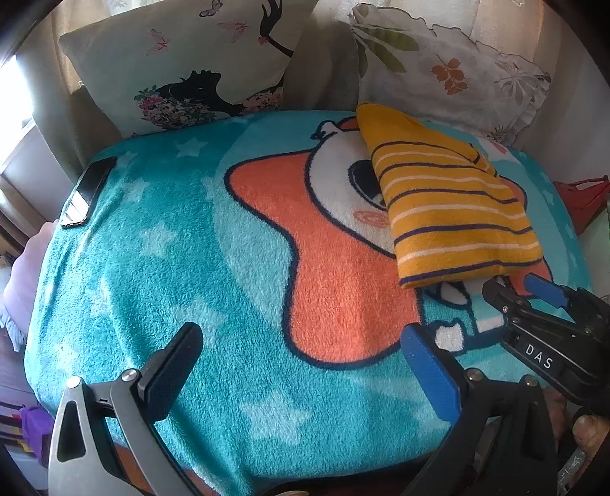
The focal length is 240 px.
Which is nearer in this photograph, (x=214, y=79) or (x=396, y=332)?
(x=396, y=332)

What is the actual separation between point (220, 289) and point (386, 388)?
0.175 meters

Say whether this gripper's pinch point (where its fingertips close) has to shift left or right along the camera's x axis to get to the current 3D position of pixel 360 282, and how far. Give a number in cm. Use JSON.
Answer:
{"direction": "right", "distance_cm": 5.4}

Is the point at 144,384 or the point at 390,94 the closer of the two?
the point at 144,384

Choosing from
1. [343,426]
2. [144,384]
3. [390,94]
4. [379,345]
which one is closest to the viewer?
[144,384]

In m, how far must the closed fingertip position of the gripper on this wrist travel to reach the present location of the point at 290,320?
0.072

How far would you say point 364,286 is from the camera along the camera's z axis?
0.210m

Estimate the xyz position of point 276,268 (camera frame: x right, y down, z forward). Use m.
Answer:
(-0.025, 0.013, 0.221)

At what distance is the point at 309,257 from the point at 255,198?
0.316 feet

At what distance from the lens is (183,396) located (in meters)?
0.160

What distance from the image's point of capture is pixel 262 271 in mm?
220

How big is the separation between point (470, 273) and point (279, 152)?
0.274 metres

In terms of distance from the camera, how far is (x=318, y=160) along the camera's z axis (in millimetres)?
289

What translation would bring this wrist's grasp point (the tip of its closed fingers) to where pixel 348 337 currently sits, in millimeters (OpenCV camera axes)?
(39, 35, 59)

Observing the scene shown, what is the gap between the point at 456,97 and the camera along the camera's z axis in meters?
0.287

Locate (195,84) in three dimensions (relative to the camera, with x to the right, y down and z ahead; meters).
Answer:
(-0.149, -0.237, 0.237)

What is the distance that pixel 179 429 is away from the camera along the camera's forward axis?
14.3 centimetres

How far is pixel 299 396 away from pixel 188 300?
13.4 centimetres

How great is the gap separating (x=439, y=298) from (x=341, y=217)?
0.444 ft

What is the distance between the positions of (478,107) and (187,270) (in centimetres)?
55.9

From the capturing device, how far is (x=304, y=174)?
277mm

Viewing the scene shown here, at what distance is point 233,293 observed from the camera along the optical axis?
0.208 metres

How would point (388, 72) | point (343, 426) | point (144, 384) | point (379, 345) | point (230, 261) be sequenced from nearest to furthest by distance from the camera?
point (144, 384) → point (343, 426) → point (379, 345) → point (230, 261) → point (388, 72)

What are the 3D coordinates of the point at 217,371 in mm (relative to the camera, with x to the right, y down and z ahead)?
(-73, 100, 175)

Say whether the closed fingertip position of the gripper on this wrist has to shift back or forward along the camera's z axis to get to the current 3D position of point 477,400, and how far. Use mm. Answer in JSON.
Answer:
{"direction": "back", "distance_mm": 81}

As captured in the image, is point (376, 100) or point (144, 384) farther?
point (376, 100)

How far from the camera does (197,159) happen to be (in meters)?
0.293
